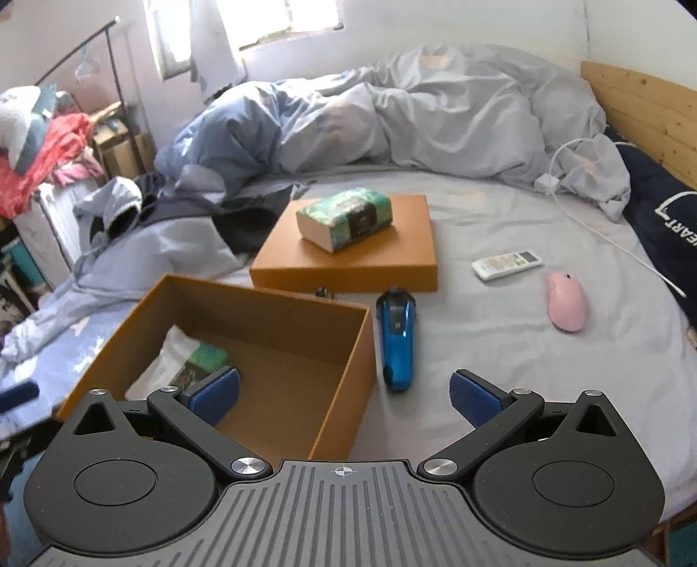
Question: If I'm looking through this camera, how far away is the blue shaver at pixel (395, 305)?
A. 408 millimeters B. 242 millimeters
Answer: A

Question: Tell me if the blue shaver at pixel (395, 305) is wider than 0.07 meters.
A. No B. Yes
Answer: A

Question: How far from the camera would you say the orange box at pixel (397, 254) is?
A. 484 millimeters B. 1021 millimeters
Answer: A

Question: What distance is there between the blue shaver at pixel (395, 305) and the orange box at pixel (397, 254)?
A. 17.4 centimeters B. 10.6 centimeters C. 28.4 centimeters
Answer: B

